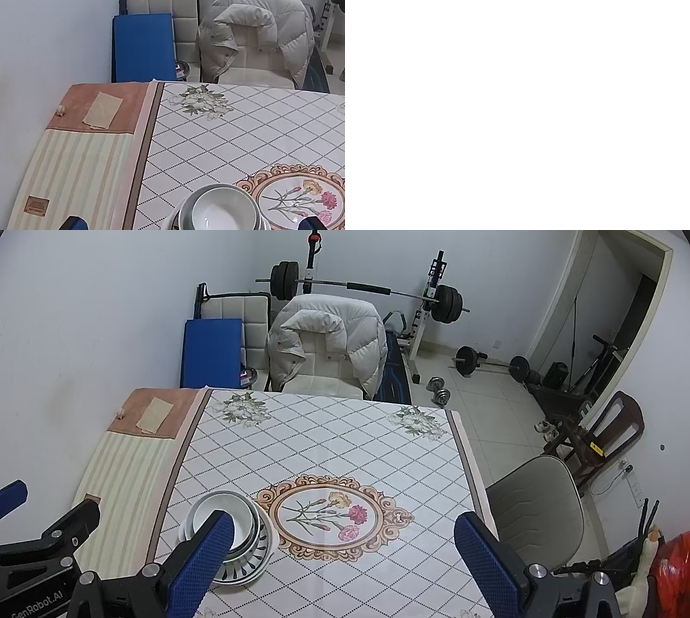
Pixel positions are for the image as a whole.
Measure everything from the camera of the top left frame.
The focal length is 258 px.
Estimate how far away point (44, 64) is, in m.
0.685
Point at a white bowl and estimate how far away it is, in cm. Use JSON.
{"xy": [220, 219], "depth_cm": 46.1}
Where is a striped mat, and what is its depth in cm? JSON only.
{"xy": [72, 176], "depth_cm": 63.9}
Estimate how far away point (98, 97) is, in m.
0.800
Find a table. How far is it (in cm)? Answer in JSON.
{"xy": [274, 126], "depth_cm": 71.0}
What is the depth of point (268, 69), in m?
1.315
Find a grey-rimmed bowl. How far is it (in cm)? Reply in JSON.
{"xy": [188, 212], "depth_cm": 46.8}
